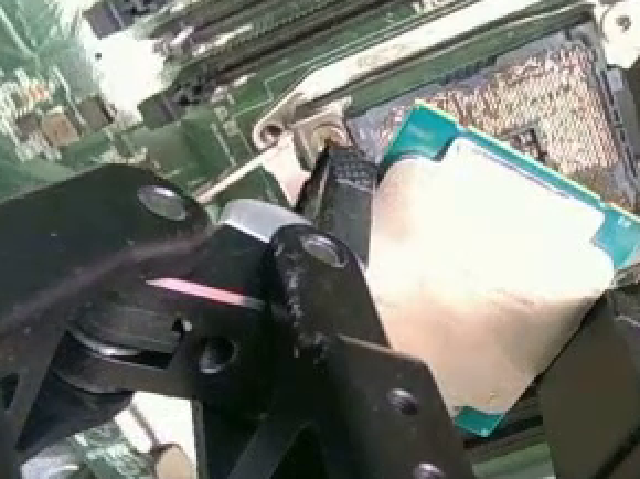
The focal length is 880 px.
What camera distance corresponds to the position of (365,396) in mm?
83

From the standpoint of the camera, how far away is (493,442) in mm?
243

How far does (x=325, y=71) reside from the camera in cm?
20.1

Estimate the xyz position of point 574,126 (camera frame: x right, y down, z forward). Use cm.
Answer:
(5.9, -2.6, 20.0)

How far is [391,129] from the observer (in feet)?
0.666

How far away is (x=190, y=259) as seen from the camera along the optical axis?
0.105 meters

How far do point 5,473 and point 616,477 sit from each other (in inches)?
3.41

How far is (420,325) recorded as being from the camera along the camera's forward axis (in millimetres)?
146

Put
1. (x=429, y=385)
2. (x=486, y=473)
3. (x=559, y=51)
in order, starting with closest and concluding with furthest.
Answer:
(x=429, y=385), (x=559, y=51), (x=486, y=473)

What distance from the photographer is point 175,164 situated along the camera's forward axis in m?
0.216

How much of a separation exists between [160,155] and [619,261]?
11.7 centimetres

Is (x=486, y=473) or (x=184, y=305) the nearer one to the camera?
(x=184, y=305)

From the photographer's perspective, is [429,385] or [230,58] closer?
[429,385]

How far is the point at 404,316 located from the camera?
14.5 cm

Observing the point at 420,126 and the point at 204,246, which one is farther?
the point at 420,126

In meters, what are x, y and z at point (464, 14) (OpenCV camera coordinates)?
(0.032, -0.049, 0.194)

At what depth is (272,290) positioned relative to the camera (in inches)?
4.23

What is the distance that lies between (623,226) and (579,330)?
0.064ft

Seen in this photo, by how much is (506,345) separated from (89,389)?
0.074 m

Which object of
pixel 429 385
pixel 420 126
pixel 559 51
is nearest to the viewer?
pixel 429 385

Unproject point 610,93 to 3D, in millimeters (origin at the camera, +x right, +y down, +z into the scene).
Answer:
(65, -33, 195)

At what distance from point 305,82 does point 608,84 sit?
6.8 cm
